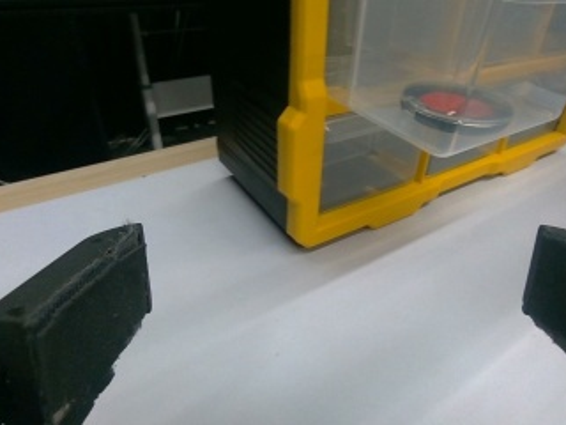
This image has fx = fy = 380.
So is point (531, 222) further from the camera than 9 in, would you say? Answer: Yes.
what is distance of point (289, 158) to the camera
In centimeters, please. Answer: Measured from the camera, point (289, 158) is 24.0 cm away.
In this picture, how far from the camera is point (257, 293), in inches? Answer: In camera coordinates, point (257, 293) has a depth of 10.4 in.
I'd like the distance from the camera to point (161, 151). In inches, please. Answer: From the viewpoint of this photo, point (161, 151) is 18.4 in away.
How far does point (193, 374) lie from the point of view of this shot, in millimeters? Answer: Seen from the camera, point (193, 374) lies at a depth of 215 mm.
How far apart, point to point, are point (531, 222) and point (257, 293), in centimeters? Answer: The Euclidean distance from point (531, 222) to point (257, 293) measures 25.6 cm.
